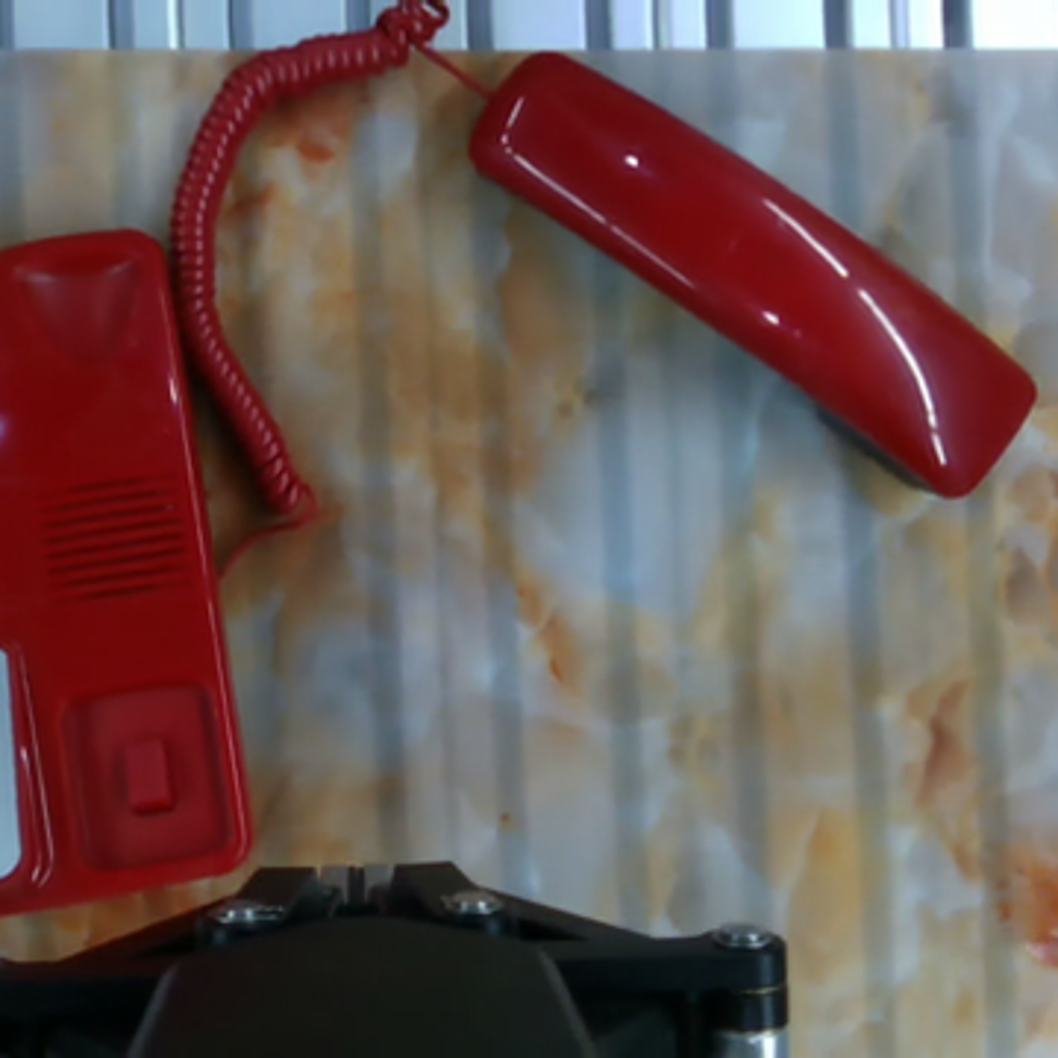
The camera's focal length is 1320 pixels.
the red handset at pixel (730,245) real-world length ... 19 centimeters.
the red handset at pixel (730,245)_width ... 5 centimeters.
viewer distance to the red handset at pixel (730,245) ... 40 centimeters.
